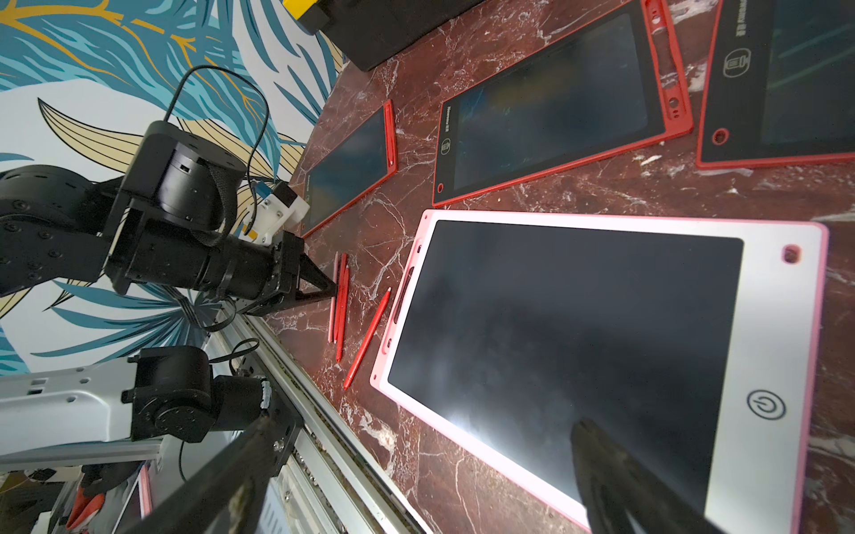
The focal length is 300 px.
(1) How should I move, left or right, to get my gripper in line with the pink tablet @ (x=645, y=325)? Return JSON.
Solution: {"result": "right"}
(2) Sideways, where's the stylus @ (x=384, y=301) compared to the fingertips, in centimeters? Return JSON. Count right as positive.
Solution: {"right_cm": -4.3}
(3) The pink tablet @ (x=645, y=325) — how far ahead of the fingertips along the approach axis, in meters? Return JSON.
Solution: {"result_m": 0.091}
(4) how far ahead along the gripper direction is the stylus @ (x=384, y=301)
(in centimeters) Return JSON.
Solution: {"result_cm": 22.4}
